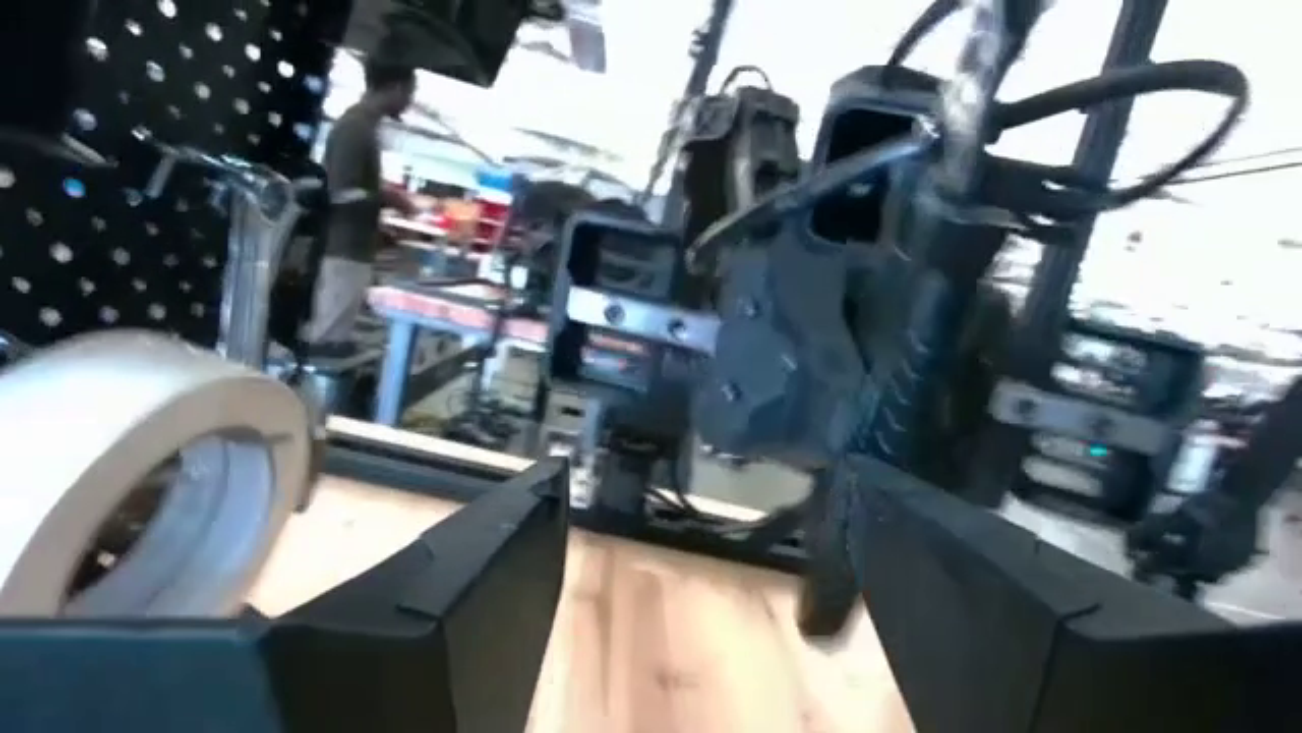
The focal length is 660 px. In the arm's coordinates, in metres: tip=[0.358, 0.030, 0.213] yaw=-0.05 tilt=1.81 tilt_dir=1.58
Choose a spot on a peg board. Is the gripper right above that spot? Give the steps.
Peg board: pixel (206, 70)
Where the gripper would land: below the image
Error right in the image ≈ -0.230 m
Error up in the image ≈ 0.187 m
Image right, in the arm's axes = (cos(yaw), sin(yaw)) = (cos(-0.05), sin(-0.05)) = (0.999, -0.050)
Image up, in the arm's axes = (-sin(yaw), cos(yaw)) = (0.050, 0.999)
Move = error right × image right + error up × image up = -0.230 × (0.999, -0.050) + 0.187 × (0.050, 0.999) = (-0.220, 0.198) m
Goal = tip + move = (0.358, 0.030) + (-0.220, 0.198) = (0.138, 0.228) m
Length of the move = √((-0.220)² + 0.198²) = 0.296 m
Lined up (within 0.02 m)? 0.296 ≥ 0.02, so no
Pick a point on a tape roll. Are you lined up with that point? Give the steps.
Tape roll: pixel (129, 404)
Where the gripper would land: below the image
Error right in the image ≈ -0.143 m
Error up in the image ≈ 0.058 m
Image right, in the arm's axes = (cos(yaw), sin(yaw)) = (cos(-0.05), sin(-0.05)) = (0.999, -0.050)
Image up, in the arm's axes = (-sin(yaw), cos(yaw)) = (0.050, 0.999)
Move = error right × image right + error up × image up = -0.143 × (0.999, -0.050) + 0.058 × (0.050, 0.999) = (-0.140, 0.065) m
Goal = tip + move = (0.358, 0.030) + (-0.140, 0.065) = (0.218, 0.095) m
Length of the move = √((-0.140)² + 0.065²) = 0.154 m
Lined up (within 0.02 m)? 0.154 ≥ 0.02, so no
